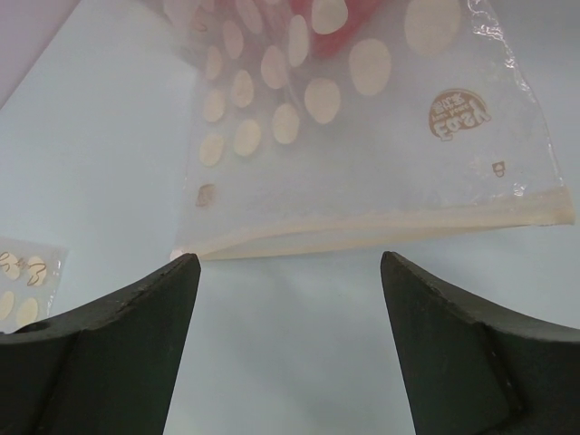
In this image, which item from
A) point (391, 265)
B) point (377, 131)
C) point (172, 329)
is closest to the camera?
point (172, 329)

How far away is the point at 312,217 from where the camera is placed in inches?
9.91

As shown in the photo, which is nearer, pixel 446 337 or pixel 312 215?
pixel 446 337

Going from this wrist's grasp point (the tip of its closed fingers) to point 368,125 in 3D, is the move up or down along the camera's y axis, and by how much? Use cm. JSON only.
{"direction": "up", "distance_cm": 8.2}

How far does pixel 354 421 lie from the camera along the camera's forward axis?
0.666 feet

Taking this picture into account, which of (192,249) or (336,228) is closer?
(336,228)

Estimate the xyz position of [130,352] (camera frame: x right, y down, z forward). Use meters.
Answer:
(-0.039, 0.035, 0.087)

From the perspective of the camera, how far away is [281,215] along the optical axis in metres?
0.262

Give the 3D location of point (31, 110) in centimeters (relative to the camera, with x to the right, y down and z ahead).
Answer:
(-32.8, -13.1, 44.5)

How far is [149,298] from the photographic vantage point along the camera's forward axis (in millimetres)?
97

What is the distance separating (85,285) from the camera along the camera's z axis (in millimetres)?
320

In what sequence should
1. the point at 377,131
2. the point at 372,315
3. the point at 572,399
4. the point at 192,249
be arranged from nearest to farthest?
the point at 572,399
the point at 372,315
the point at 377,131
the point at 192,249

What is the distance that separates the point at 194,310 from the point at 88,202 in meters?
0.177

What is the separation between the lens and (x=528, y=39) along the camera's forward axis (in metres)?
0.228

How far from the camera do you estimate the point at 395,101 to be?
247 mm

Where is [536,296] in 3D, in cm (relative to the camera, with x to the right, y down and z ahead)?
(13.4, 4.5, 18.7)

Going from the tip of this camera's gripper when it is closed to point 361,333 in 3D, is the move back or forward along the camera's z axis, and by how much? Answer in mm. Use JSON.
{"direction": "forward", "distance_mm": 67}

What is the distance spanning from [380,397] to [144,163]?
282 mm

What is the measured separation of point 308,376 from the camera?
221mm

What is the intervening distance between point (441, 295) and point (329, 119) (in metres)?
0.195

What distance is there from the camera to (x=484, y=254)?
0.203 m

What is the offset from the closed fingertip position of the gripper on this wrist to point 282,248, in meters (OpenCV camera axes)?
(-0.003, 0.007, 0.105)

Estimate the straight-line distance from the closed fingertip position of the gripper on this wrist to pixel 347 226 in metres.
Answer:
0.100

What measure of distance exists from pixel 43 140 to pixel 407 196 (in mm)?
422

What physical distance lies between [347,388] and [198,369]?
11.0cm

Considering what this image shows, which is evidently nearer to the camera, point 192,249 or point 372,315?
point 372,315

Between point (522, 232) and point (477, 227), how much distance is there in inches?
0.93
